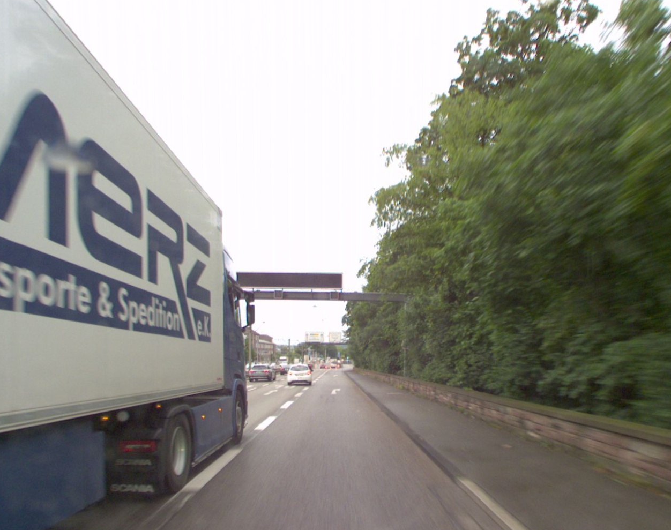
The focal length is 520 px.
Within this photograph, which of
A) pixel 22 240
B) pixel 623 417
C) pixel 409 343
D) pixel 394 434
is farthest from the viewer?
pixel 409 343

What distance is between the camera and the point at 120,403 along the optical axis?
451 cm

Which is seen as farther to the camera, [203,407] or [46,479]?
[203,407]

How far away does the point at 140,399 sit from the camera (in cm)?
493

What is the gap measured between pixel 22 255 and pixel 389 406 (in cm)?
1484

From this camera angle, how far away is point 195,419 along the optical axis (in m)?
6.81

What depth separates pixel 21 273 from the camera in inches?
128

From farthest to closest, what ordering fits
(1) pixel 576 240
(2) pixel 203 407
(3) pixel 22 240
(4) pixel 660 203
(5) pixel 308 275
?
(5) pixel 308 275 → (1) pixel 576 240 → (2) pixel 203 407 → (4) pixel 660 203 → (3) pixel 22 240

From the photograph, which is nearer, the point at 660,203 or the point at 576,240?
the point at 660,203

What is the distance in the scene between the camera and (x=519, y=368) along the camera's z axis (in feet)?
39.3

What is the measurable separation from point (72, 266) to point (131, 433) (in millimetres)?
1890

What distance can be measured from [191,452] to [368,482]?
234 centimetres

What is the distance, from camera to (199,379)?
22.8 feet

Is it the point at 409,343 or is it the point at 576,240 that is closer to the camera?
the point at 576,240

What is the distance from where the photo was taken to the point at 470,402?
524 inches

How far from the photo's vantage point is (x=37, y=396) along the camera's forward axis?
329cm

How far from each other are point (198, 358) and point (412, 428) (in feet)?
19.1

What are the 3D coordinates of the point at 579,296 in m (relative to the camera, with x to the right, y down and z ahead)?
(4.43, 0.59, 9.55)

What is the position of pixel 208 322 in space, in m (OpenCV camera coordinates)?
(-1.86, 0.85, 7.54)

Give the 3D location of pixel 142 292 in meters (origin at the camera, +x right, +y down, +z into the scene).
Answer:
(-1.94, 0.29, 5.23)

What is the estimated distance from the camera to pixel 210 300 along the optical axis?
7.71 meters

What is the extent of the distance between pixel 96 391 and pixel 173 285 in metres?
2.22

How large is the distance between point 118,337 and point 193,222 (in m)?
2.74
